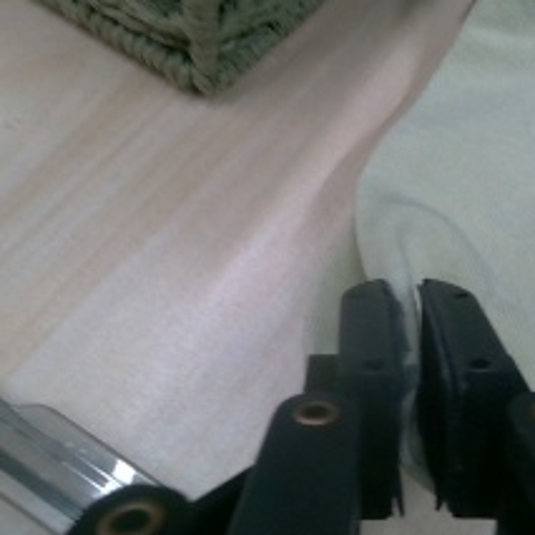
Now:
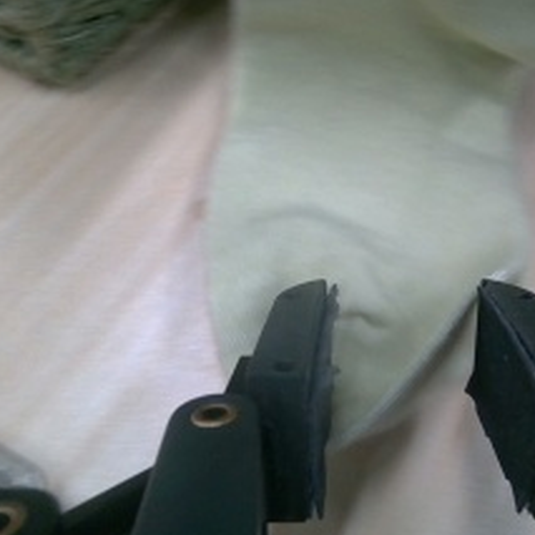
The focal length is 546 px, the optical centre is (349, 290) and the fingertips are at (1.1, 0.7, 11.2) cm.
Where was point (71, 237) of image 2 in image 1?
[223, 258]
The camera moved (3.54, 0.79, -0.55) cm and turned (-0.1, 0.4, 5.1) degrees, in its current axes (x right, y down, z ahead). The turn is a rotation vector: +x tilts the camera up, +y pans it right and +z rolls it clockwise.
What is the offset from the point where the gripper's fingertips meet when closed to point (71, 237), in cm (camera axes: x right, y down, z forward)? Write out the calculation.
Match in image 1: (223, 258)
Lens distortion: small
Corrected for the turn = (223, 258) rotated by (0.1, -0.4, -5.1) degrees = (217, 269)
Shift in x = 217 − 71 = 146 px
Pixels from centre = 217 − 349 = -132 px
Depth = (focal length × move right − pixels from centre × move ahead) ÷ shift = (546 × 3.54 − (-132) × (-0.55)) ÷ 146 = (1932.84 − 72.6) ÷ 146 = 1860.24 ÷ 146 = 12.7 cm
Right of the camera = (x − centre x) × depth ÷ focal length = (71 − 349) × 12.7 ÷ 546 = -6.5 cm
Down from the camera = (y − centre y) × depth ÷ focal length = (237 − 290) × 12.7 ÷ 546 = -1.2 cm
From the fingertips = (right, down, depth) − fingertips = (-6.5, -1.2, 12.7) − (1.1, 0.7, 11.2) = (-7.6, -1.9, 1.5) cm
Between the fingers? no
